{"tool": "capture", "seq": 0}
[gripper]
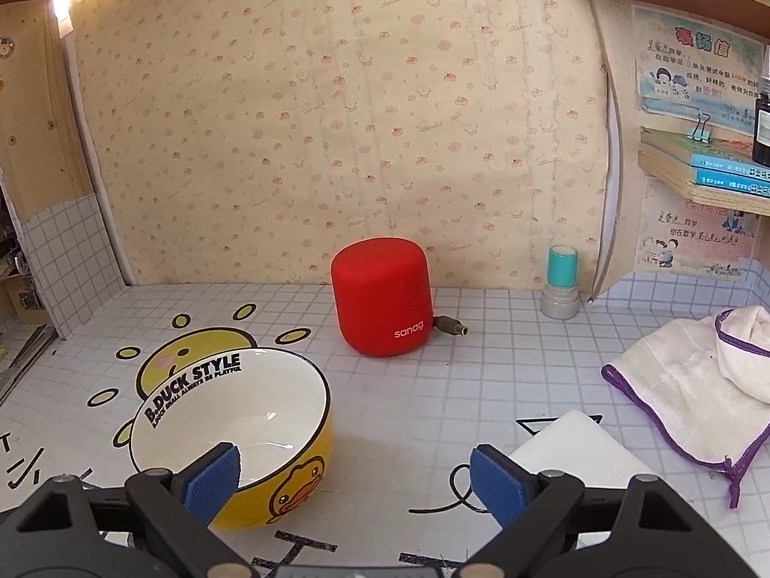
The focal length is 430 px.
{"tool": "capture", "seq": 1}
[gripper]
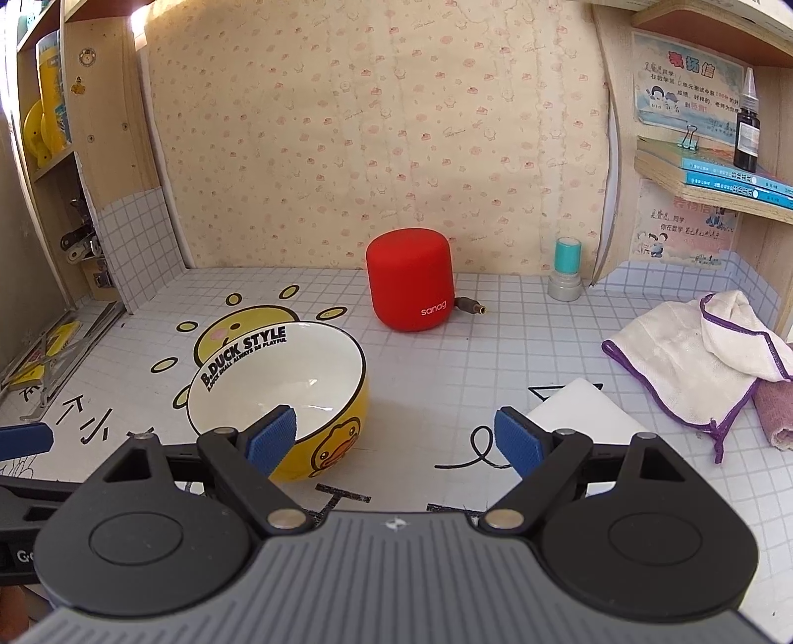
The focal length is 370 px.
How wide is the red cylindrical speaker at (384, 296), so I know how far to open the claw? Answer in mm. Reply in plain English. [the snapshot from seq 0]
Close to 75 millimeters.

